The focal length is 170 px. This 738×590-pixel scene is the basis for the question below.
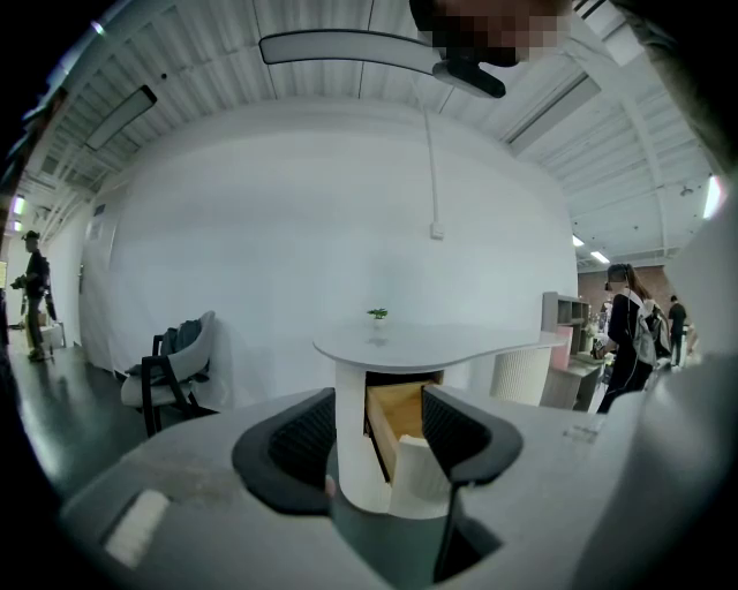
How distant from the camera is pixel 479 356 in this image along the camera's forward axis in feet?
1.395

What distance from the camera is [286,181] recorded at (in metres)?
0.885

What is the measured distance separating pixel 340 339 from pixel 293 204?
0.844 metres

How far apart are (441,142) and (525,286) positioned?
1317mm

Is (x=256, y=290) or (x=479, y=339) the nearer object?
(x=479, y=339)

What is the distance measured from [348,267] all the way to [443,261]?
57.3cm

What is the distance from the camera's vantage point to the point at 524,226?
1.135m

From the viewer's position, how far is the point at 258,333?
0.860 m

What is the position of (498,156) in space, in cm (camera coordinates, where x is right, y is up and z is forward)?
(116.2, 131.9, 112.6)

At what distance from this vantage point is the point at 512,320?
1092mm

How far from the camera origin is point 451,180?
103.7 centimetres

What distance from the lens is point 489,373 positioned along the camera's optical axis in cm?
107.9

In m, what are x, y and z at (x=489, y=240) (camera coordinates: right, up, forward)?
(0.828, 0.414, 1.070)

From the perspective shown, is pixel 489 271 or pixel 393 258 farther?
pixel 489 271

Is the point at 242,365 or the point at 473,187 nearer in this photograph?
the point at 242,365

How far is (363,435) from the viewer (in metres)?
0.452

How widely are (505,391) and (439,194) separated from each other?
1.222m
